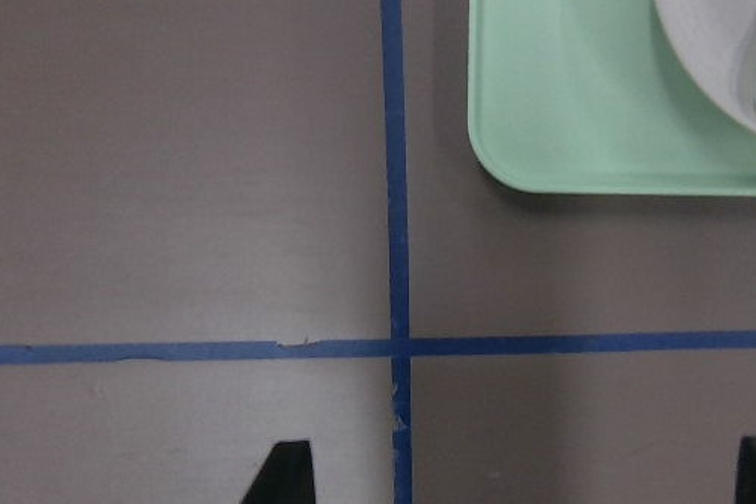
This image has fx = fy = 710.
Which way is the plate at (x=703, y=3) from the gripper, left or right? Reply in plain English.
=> The plate at (x=703, y=3)? right.
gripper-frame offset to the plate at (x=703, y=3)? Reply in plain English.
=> Move the gripper 0.096 m right, 0.136 m up and 0.217 m forward.
